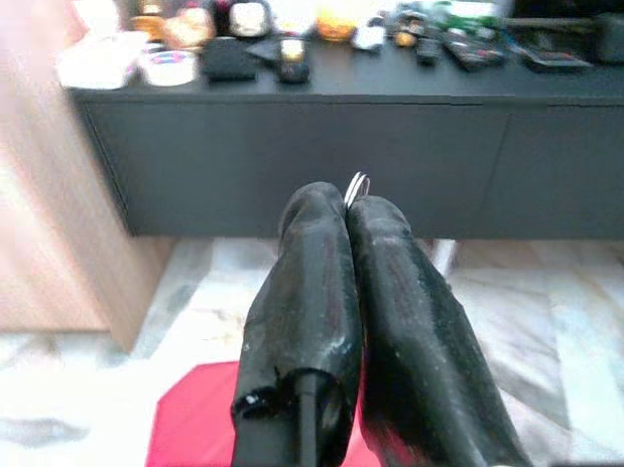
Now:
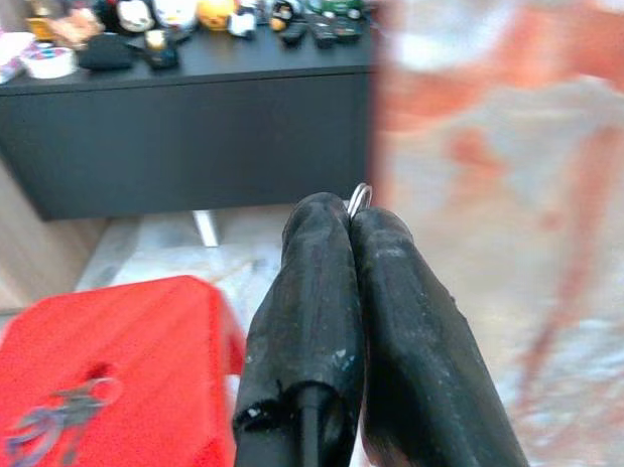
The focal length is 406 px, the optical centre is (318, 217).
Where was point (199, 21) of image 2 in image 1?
[316, 29]
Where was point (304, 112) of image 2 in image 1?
[445, 142]
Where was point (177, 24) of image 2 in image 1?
[293, 32]
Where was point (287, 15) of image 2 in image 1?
[419, 30]
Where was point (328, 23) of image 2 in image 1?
[465, 42]
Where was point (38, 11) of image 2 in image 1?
[145, 9]
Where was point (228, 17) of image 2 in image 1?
[354, 28]
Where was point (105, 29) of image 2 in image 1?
[217, 33]
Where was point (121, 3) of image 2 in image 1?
[236, 5]
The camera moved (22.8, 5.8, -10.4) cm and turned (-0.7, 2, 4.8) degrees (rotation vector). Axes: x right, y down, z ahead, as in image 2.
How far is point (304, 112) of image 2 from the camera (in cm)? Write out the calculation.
Same point in image 1: (445, 142)
Lens distortion: small
With the camera's turn undone = (445, 142) rotated by (0.7, -2, -4.8) degrees = (423, 128)
Parallax in x = 423 - 304 = 119 px
Pixels from centre = 423 - 318 = 105 px
Depth = (focal length * move right - pixels from centre * move ahead) / parallax = (406 * 22.8 - 105 * (-10.4)) / 119 = (9256.8 - (-1092)) / 119 = 10348.8 / 119 = 87.0 cm
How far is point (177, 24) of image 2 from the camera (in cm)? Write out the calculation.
Same point in image 1: (293, 32)
Lens distortion: small
With the camera's turn undone = (293, 32) rotated by (0.7, -2, -4.8) degrees = (263, 29)
Parallax in x = 263 - 177 = 86 px
Pixels from centre = 263 - 318 = -55 px
Depth = (focal length * move right - pixels from centre * move ahead) / parallax = (406 * 22.8 - (-55) * (-10.4)) / 86 = (9256.8 - 572) / 86 = 8684.8 / 86 = 101.0 cm
